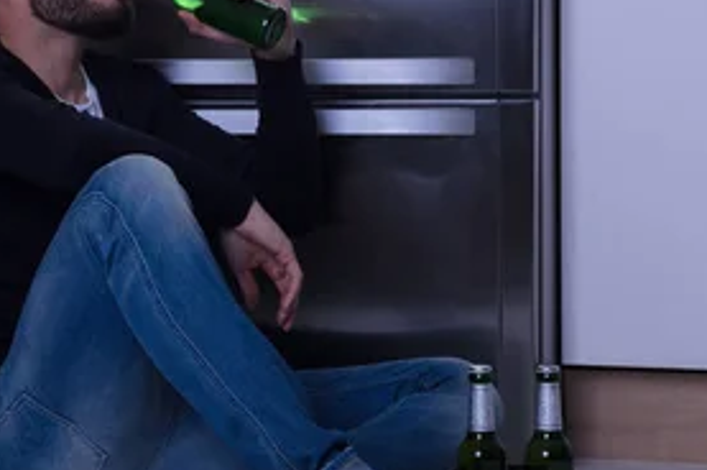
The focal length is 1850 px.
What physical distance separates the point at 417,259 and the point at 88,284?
59cm

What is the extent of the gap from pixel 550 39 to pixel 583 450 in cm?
56

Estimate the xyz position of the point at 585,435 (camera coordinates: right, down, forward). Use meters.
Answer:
(0.31, 0.27, 2.56)

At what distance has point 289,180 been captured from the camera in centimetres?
230

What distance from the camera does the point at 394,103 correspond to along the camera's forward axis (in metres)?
2.39

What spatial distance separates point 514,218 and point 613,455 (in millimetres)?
402

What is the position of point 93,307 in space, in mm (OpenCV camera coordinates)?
(-273, 77, 1932)

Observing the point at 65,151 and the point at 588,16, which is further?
the point at 588,16

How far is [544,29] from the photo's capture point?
8.08 ft

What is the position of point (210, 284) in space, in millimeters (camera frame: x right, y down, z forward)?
(-143, 50, 1847)

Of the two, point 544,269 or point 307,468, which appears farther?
point 544,269

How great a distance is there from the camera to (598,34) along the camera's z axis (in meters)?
2.48

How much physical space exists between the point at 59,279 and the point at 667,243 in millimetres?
908

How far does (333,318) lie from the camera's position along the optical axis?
7.95ft

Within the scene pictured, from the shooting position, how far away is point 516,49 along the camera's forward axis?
2355 mm

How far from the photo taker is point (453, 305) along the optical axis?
2.38 metres

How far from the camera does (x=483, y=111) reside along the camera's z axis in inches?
93.2

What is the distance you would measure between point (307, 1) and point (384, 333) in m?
0.44

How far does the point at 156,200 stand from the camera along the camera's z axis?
1.87m

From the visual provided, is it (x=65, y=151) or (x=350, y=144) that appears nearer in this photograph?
(x=65, y=151)

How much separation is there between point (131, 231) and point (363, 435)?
0.47 meters
